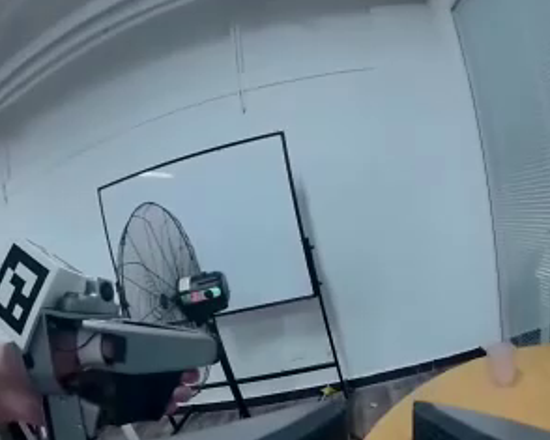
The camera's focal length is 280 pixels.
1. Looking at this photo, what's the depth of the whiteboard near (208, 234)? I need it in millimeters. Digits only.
1702
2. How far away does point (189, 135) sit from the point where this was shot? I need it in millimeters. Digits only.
2060
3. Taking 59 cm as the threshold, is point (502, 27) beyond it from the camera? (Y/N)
Y
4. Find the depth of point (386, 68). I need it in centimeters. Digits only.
174.8
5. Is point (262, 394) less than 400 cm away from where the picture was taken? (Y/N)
Y
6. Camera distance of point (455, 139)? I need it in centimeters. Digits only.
160.3
